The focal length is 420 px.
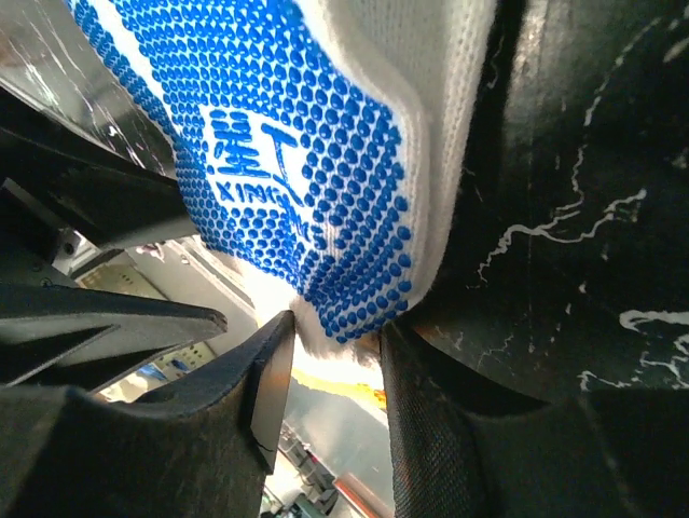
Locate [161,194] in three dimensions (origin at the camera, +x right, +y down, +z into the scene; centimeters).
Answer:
(-7.6, -2.7, 17.5)

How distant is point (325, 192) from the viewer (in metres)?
0.095

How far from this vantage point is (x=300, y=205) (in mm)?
105

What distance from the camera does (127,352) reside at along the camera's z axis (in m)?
0.158

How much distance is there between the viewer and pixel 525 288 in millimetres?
91

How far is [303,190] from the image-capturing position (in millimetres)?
101

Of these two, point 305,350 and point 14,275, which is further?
point 14,275

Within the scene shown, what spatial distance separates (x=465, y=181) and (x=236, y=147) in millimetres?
63

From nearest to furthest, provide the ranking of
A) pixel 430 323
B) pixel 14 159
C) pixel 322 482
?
pixel 430 323
pixel 14 159
pixel 322 482

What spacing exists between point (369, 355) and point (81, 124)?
30.8cm

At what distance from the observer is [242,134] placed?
11.0 cm

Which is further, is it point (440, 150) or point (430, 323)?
point (430, 323)

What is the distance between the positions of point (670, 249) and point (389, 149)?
0.047 m

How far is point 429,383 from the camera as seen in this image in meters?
0.082

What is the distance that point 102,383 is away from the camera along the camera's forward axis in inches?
6.25

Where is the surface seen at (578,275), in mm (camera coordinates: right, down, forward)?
(44, 3, 79)

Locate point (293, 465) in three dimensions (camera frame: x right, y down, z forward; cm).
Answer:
(-10.2, 41.8, 84.7)

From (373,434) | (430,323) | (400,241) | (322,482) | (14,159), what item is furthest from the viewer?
(322,482)

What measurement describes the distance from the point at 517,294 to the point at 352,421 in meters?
0.248

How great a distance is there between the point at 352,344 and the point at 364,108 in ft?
0.233

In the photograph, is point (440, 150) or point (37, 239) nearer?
point (440, 150)

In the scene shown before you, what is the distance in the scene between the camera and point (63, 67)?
0.808ft

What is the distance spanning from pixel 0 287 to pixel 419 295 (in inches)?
4.90
